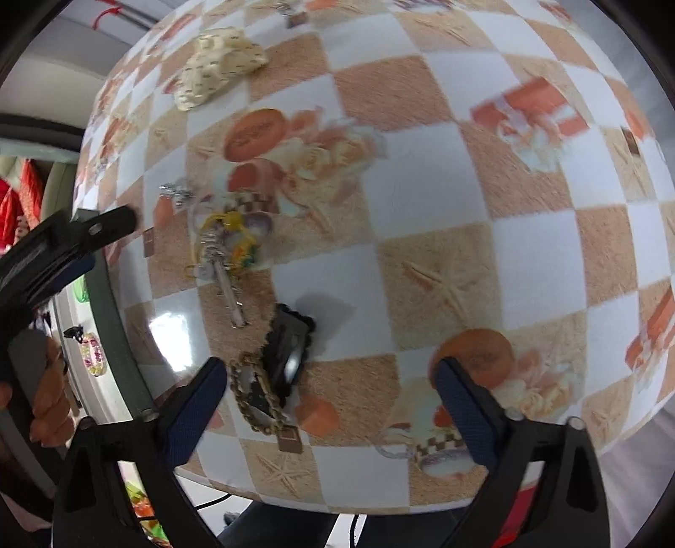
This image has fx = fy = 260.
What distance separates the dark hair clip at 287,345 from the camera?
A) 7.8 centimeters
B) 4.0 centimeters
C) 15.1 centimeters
C
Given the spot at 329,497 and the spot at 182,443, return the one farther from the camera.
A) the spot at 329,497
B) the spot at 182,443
A
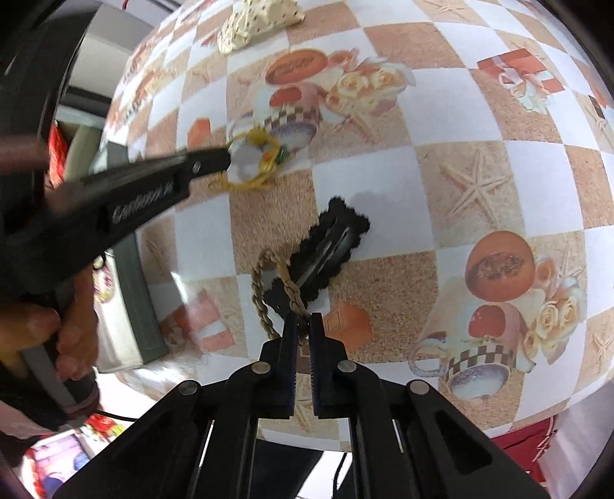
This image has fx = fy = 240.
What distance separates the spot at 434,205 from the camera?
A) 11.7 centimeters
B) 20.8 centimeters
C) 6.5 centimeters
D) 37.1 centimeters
A
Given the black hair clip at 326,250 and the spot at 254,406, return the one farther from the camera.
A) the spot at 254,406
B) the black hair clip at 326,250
B
